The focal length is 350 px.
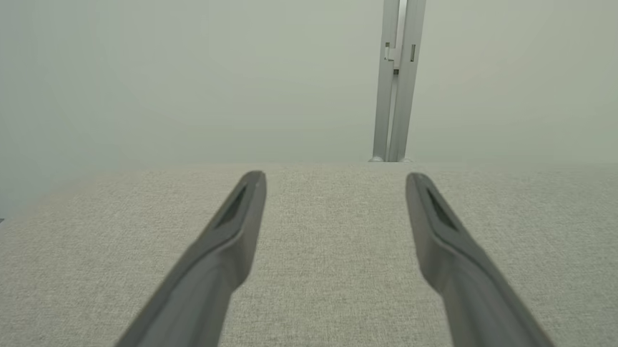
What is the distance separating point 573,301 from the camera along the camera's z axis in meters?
0.265

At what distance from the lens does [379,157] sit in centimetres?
82.7

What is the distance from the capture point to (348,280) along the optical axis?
0.956 ft

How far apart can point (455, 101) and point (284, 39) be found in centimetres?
39.8

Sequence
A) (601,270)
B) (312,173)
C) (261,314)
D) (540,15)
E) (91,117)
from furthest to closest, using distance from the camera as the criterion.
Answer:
(91,117), (540,15), (312,173), (601,270), (261,314)

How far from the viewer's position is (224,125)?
2.640ft

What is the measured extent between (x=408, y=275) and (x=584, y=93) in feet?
2.470

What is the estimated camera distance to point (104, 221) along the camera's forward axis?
0.382 metres

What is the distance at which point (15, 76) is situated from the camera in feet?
2.491

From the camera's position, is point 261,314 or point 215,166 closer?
point 261,314

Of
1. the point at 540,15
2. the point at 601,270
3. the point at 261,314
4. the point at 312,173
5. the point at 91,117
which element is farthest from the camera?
the point at 91,117

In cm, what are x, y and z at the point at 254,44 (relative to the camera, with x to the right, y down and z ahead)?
(-11.2, -27.0, 72.3)

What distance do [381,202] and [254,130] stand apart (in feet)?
1.582

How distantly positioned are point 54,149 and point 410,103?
2.761 ft

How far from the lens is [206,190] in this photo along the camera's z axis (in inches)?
16.96

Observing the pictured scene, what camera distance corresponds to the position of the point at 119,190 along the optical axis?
17.68 inches

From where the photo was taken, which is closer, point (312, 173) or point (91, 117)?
point (312, 173)

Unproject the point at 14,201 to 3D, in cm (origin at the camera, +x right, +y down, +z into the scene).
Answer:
(-75.3, 7.3, 90.1)

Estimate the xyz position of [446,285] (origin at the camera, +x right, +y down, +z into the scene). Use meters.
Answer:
(0.031, 0.026, 0.078)

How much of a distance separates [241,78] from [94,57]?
0.311 meters

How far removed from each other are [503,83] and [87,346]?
826mm

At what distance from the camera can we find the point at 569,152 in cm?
81.3

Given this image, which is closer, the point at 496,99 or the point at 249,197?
the point at 249,197
